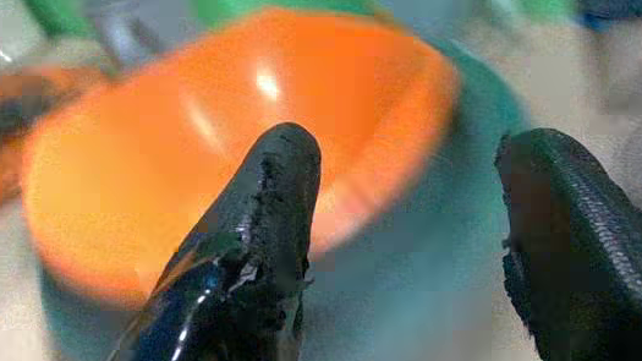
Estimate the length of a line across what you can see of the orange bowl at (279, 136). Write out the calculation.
Actual span ≈ 18.4 cm
Opposite edges: (38, 250), (444, 59)
Span in the image = √((444 − 38)² + (250 − 59)²) = 449 px
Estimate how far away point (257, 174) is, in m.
0.077
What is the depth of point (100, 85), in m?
0.405
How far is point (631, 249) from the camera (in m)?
0.061
